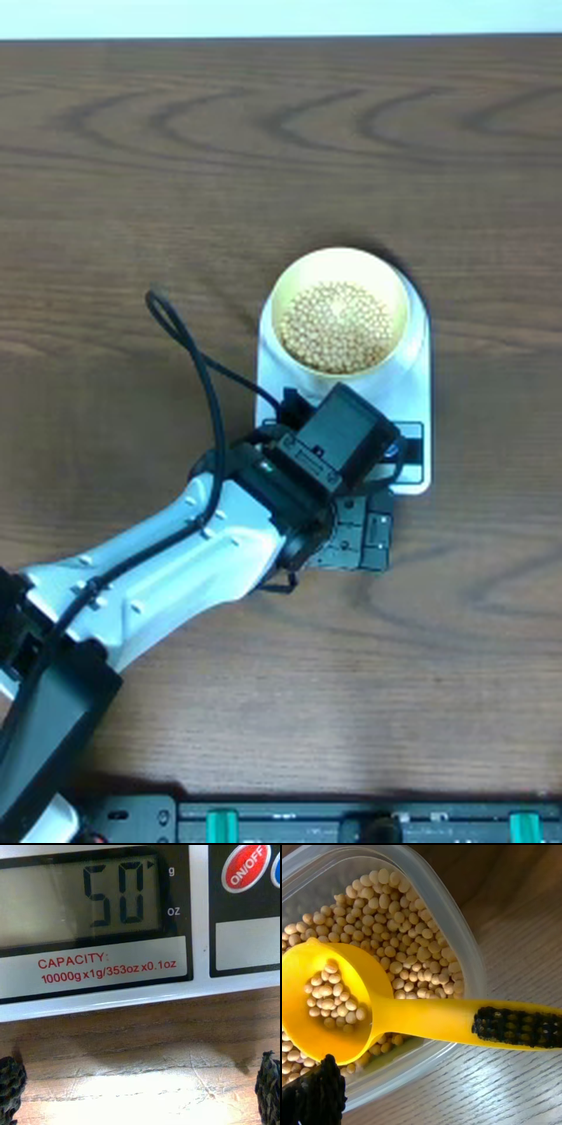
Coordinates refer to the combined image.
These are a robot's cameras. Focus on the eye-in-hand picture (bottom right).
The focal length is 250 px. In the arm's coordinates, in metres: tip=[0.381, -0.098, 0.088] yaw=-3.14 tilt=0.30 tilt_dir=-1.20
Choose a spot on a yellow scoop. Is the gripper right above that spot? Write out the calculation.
Yellow scoop: at (329, 1004)
Where the gripper would land: (464, 1050)
Offset right in the image ~ -0.085 m
Offset up in the image ~ 0.012 m
Image right, in the arm's axes = (cos(yaw), sin(yaw)) = (cos(-3.14), sin(-3.14)) = (-1.000, -0.002)
Image up, in the arm's axes = (-sin(yaw), cos(yaw)) = (0.002, -1.000)
Move = offset right * image right + offset up * image up = -0.085 * (-1.000, -0.002) + 0.012 * (0.002, -1.000) = (0.085, -0.012) m
Goal = tip + move = (0.381, -0.098) + (0.085, -0.012) = (0.466, -0.110) m
Length of the move = sqrt(0.085**2 + (-0.012)**2) = 0.086 m
Lined up (within 0.02 m)? 0.086 >= 0.02, so no
